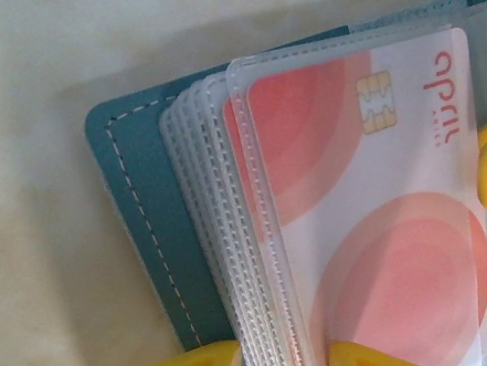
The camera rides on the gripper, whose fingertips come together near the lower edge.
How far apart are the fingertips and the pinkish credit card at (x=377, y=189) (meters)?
0.042
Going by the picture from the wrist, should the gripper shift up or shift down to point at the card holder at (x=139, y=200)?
up
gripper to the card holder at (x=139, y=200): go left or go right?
left
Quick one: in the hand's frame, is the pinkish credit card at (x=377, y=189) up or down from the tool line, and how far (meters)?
0.035 up
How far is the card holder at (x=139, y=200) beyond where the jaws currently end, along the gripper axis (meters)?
0.005
